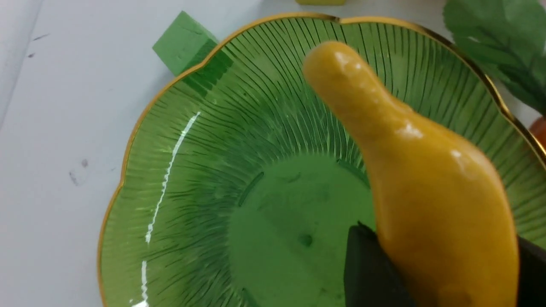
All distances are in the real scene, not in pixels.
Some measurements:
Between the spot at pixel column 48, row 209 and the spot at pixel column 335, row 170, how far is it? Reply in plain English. It comes to 263 mm.
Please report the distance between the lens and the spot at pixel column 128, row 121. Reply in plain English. It's about 329 mm away.
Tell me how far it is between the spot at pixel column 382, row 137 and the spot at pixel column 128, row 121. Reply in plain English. About 280 mm apart.
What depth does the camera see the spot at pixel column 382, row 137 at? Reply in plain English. The camera is 95 mm from the spot at pixel column 382, row 137.
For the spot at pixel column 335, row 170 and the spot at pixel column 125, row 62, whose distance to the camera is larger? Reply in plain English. The farther one is the spot at pixel column 125, row 62.
